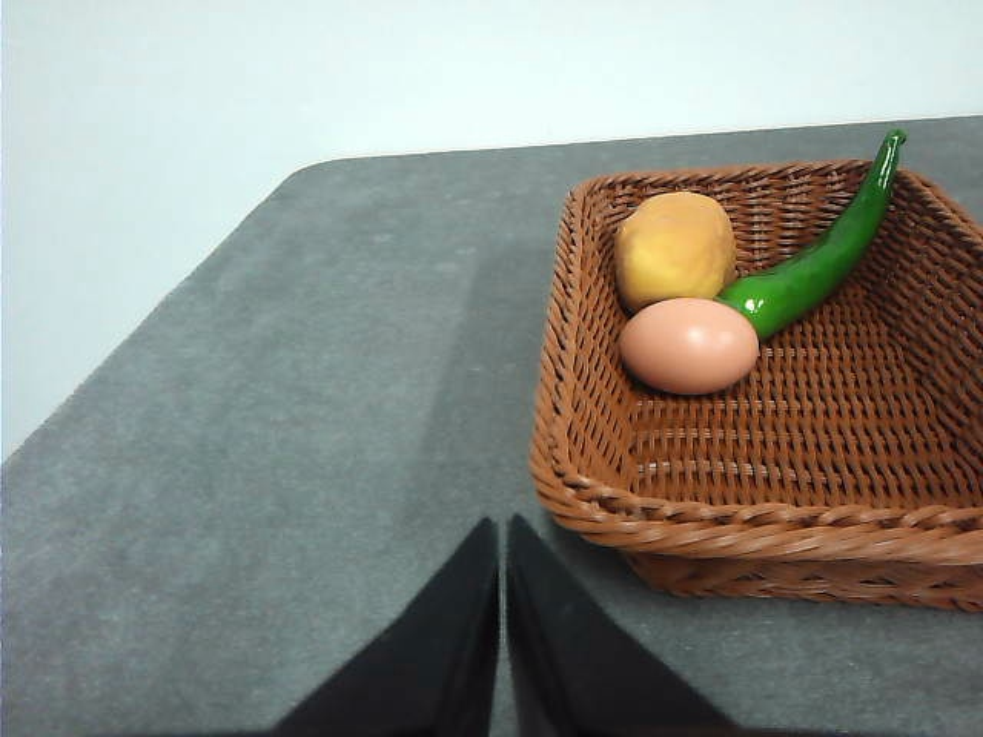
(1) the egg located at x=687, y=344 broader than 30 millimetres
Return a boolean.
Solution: True
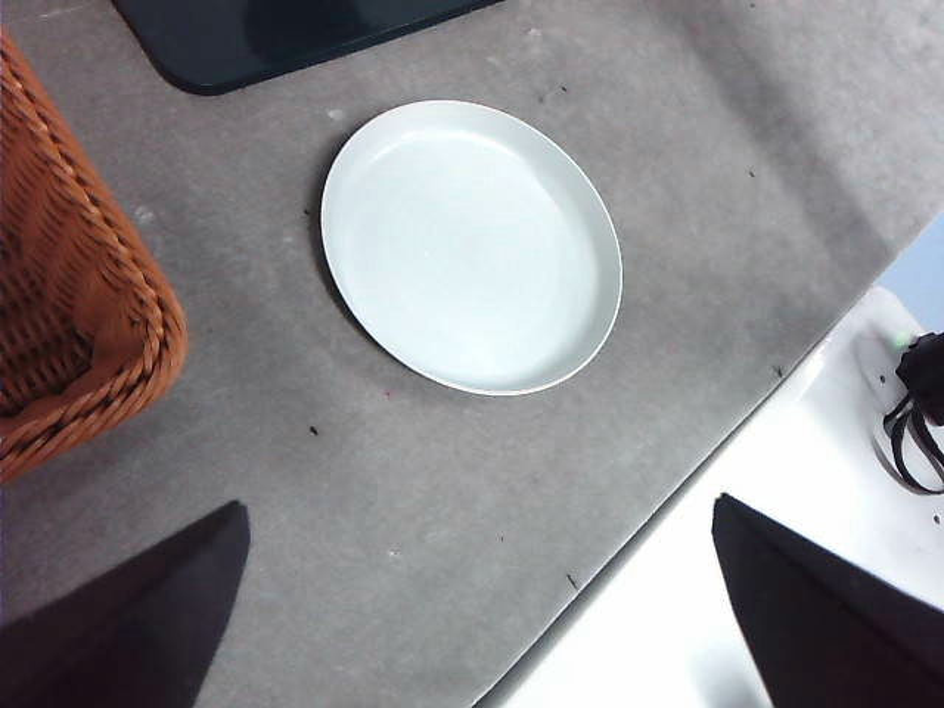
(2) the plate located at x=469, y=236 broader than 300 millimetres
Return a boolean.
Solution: False
